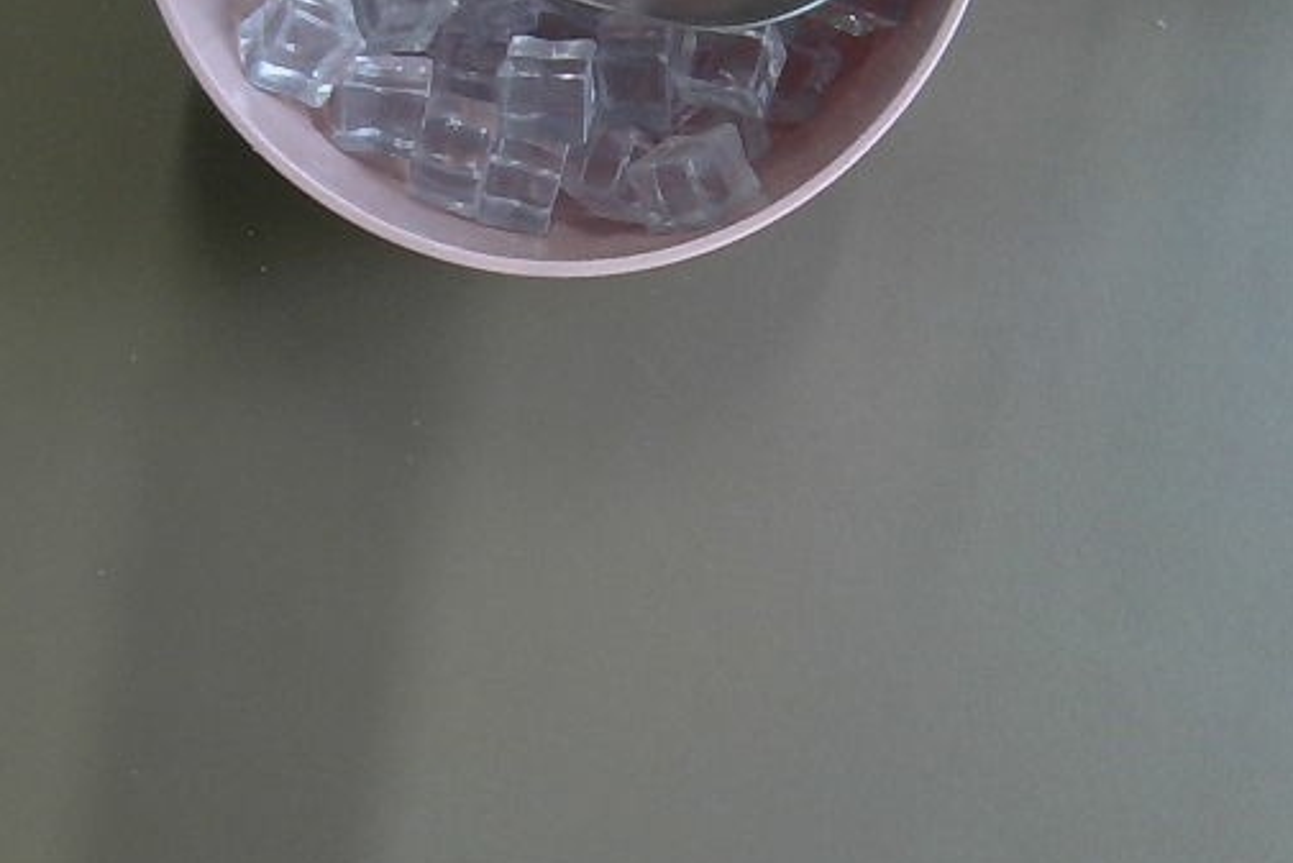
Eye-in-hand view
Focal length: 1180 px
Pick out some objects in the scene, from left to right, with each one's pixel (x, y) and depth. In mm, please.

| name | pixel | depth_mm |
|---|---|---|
| clear ice cube | [380, 103] | 312 |
| clear ice cube | [449, 162] | 316 |
| clear ice cube | [467, 62] | 310 |
| clear ice cube | [523, 180] | 316 |
| clear ice cube | [546, 88] | 308 |
| clear ice cube | [597, 175] | 311 |
| clear ice cube | [636, 55] | 304 |
| clear ice cube | [700, 180] | 298 |
| clear ice cube | [730, 70] | 302 |
| clear ice cube | [815, 60] | 311 |

